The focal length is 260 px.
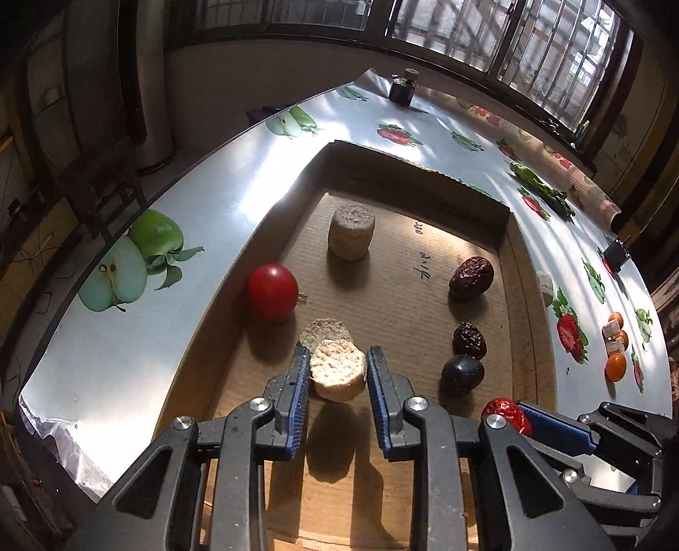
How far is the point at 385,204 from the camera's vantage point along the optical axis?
23.4cm

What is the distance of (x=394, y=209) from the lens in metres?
0.232

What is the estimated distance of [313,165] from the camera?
204 mm

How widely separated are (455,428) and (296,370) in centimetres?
6.4

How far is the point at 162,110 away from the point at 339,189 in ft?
5.883

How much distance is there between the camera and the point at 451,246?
0.220 m

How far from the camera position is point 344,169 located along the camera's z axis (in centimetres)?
24.1

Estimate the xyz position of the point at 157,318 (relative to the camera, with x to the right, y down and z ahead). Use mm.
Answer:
(-114, 21, 134)

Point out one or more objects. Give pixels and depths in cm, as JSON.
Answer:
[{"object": "counter", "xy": [204, 237], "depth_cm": 17.6}, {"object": "upright pale cylinder", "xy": [351, 232], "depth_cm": 16.6}, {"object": "shallow cardboard tray", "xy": [526, 297], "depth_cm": 17.7}, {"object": "red tomato", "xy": [273, 291], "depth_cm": 13.4}]

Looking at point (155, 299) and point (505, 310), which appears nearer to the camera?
point (155, 299)

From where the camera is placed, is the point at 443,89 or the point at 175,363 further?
the point at 443,89

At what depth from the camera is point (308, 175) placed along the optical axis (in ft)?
0.650

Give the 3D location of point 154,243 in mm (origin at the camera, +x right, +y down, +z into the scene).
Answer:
(-133, -30, 153)

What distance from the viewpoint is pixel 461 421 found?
7.2 centimetres

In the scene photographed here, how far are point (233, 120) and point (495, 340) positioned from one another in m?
1.740

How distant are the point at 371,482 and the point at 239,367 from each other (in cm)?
9.6

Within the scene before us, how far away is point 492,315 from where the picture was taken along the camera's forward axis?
187 millimetres
